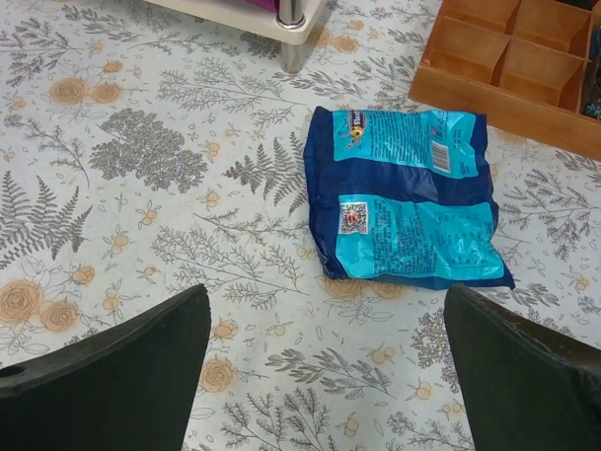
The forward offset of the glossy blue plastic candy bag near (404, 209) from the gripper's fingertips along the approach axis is 192 mm.
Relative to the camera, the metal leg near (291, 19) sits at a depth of 431 mm.
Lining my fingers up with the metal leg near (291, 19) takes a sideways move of 37 mm left.
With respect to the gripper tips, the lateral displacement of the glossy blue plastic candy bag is 70 mm right.
